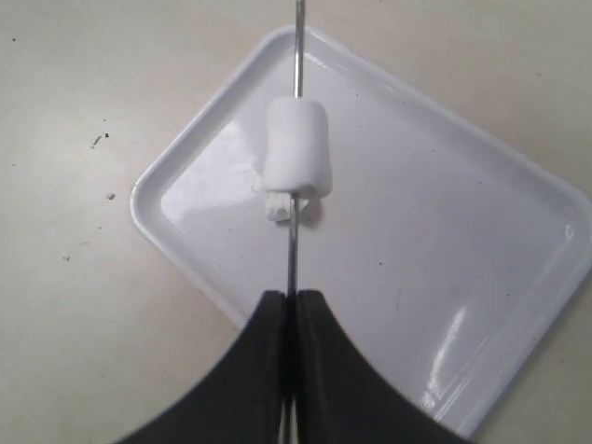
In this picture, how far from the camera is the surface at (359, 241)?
About 0.297 m.
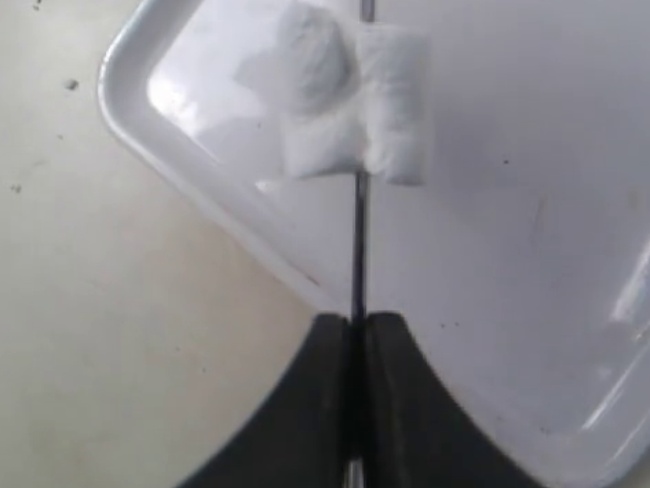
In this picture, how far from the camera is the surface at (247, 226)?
About 0.278 m.
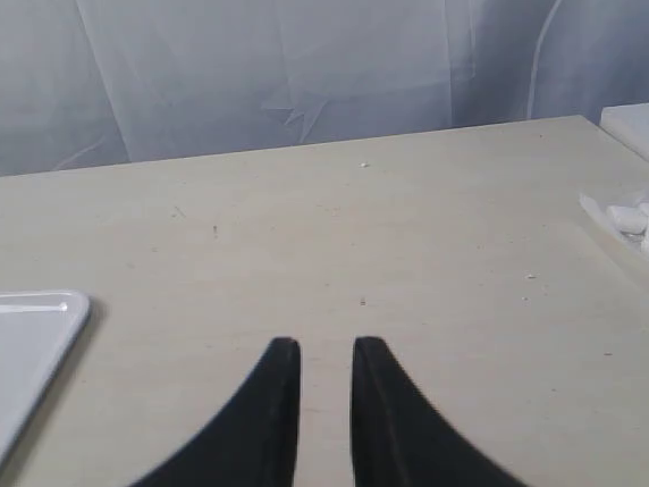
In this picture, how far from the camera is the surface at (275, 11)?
About 0.713 m.
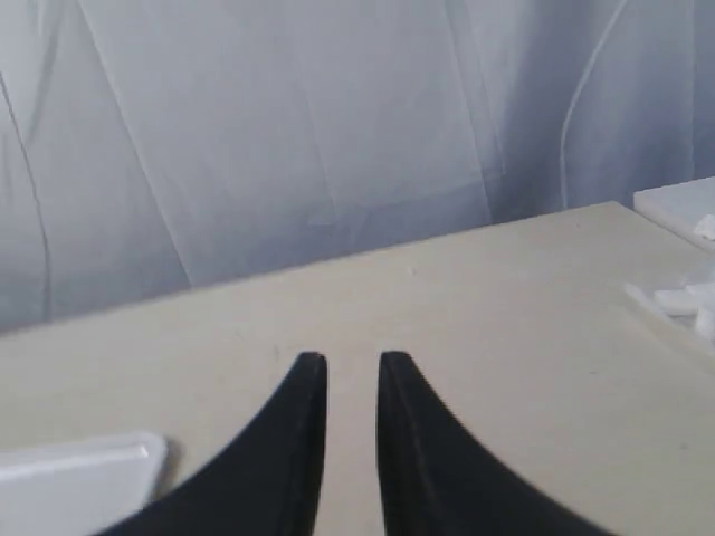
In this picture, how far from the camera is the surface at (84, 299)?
About 0.869 m.
